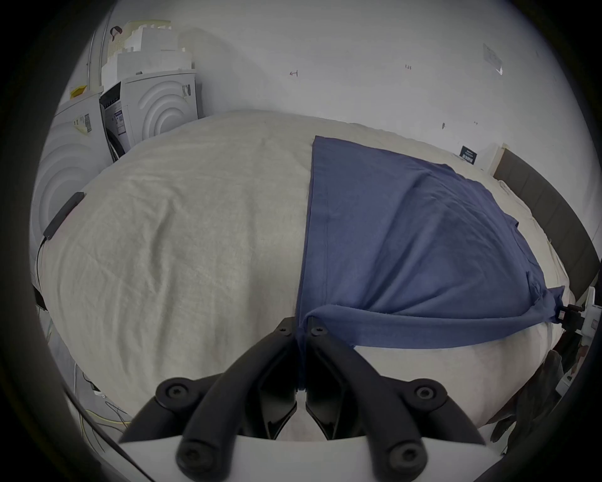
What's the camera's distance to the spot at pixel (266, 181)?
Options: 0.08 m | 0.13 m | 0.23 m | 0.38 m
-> 0.23 m
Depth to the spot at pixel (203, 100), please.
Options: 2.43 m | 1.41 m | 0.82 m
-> 0.82 m
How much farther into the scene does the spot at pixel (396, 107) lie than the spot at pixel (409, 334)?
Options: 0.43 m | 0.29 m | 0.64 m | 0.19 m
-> 0.64 m
